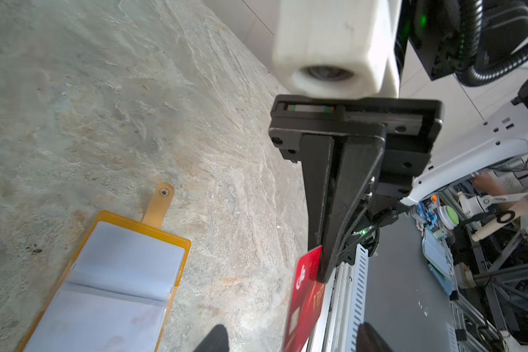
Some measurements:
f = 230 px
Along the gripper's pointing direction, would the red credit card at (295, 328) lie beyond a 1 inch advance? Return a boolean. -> False
